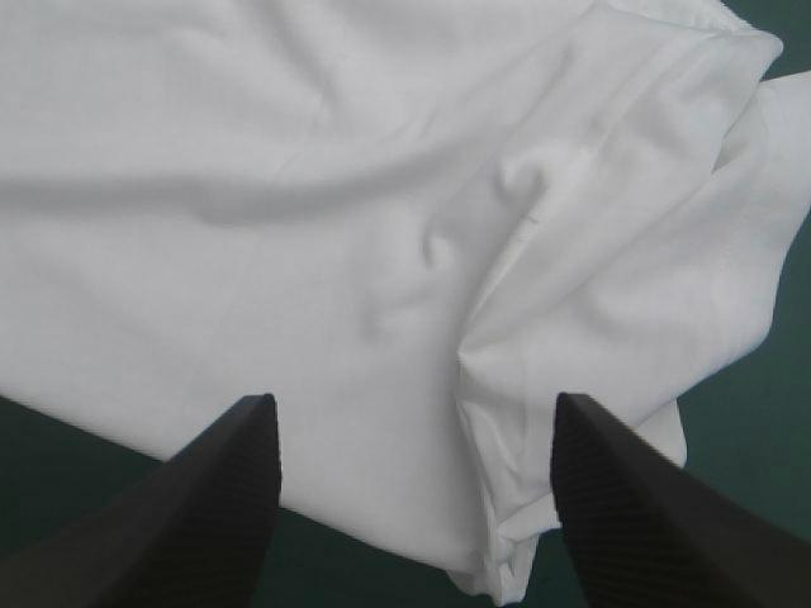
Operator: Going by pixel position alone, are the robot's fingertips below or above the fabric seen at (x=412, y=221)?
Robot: below
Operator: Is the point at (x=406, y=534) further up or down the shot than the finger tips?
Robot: down
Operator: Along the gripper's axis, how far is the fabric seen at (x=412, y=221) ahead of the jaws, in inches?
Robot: about 5.2 inches
